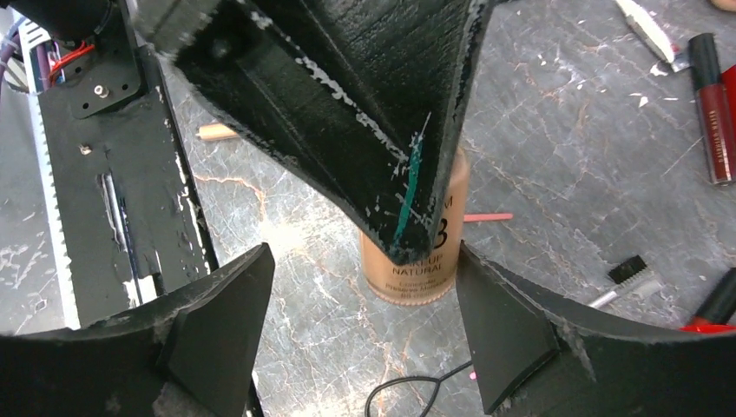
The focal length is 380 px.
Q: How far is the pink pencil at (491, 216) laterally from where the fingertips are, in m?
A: It's 0.088 m right.
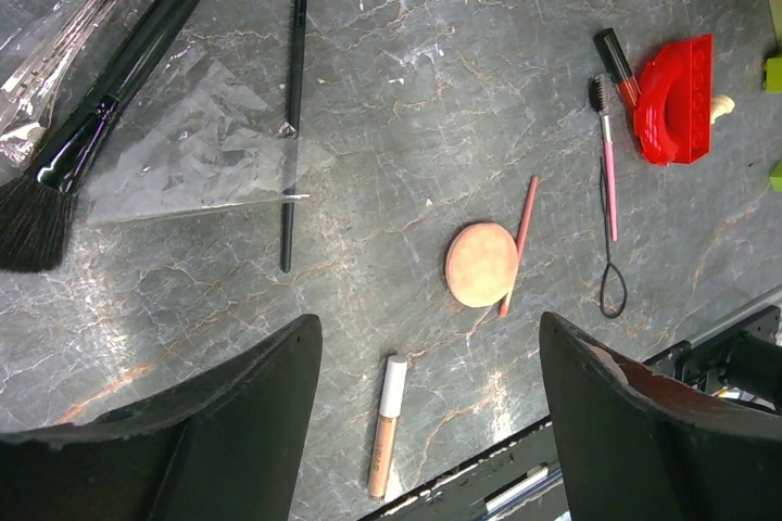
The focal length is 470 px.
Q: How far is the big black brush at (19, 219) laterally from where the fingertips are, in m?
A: It's 0.164 m left.
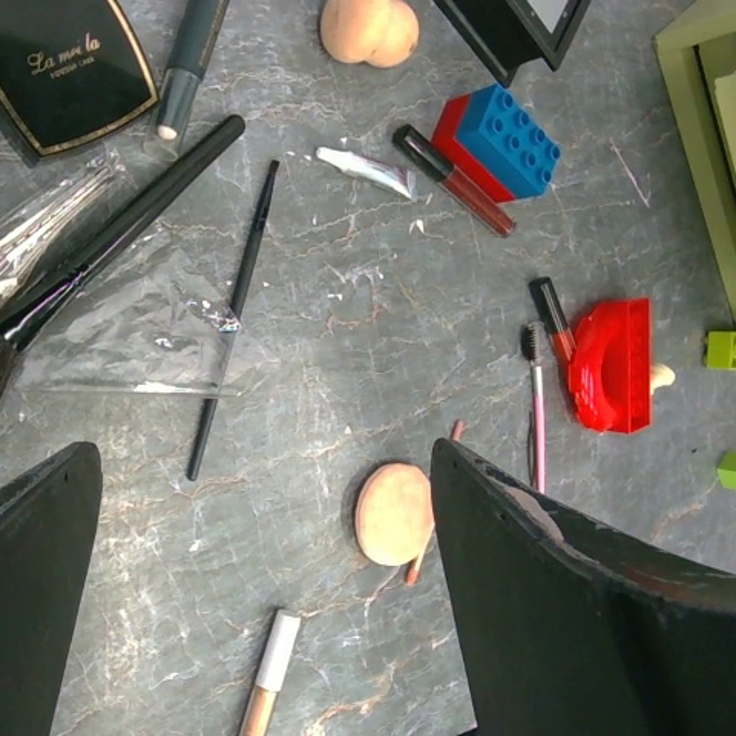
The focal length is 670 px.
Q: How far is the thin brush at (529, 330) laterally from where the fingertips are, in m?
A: It's 0.176 m right.
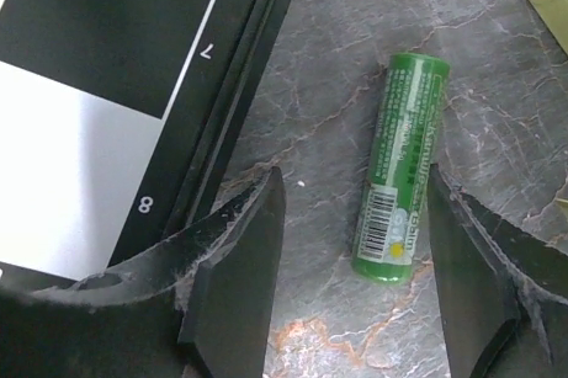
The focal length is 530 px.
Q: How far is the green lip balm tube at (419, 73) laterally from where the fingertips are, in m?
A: It's 0.019 m right.
